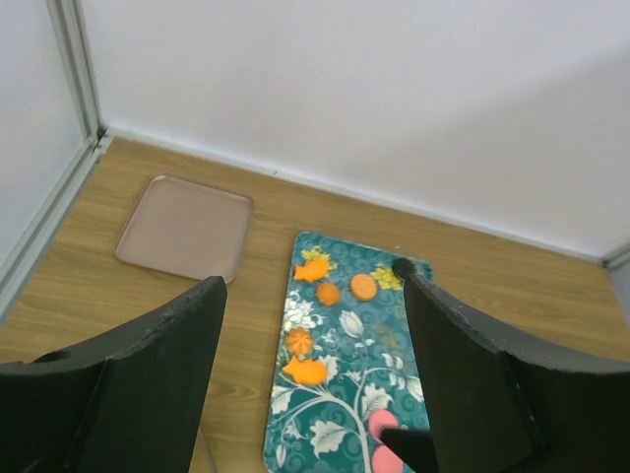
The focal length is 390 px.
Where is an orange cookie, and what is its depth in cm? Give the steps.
Location: (364, 288)
Edge pixels: (353, 276), (373, 297)
Size in pixels = √((373 - 353)² + (297 - 276)²) = 29 px
Real size ≈ 4.8 cm
Depth = focal length · real size / size in pixels = 390 · 4.8 / 29 = 64.6 cm
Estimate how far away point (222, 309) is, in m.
0.145
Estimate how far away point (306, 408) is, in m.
0.523
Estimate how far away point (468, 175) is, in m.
0.740
